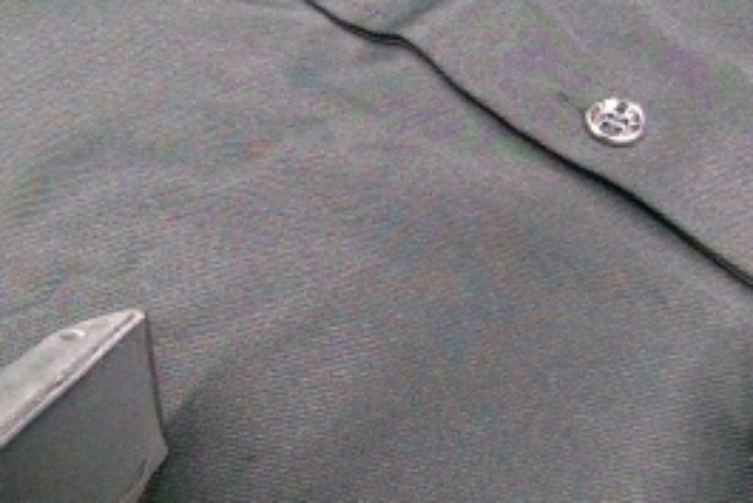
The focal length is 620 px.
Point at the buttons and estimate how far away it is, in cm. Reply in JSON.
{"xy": [618, 120], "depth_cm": 12.0}
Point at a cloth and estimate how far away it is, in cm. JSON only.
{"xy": [370, 279], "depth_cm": 10.6}
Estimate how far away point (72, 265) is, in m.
0.108
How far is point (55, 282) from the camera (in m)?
0.105
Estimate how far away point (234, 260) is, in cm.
10.8
